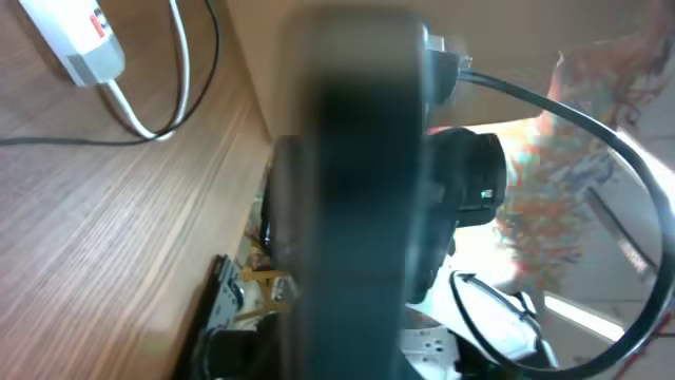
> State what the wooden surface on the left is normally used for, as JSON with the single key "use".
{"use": "holding objects and providing a flat surface to work on"}
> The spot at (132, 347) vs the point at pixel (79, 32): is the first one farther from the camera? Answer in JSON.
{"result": true}
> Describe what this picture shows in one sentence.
A blurry dark gripper part fills the middle of the view, with a wood-grain surface, a white device and cables on the left, and black robotic equipment, a looping black cable and bright ceiling lights on the right.
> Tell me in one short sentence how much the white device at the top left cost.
The photo can't show how much the white device cost.
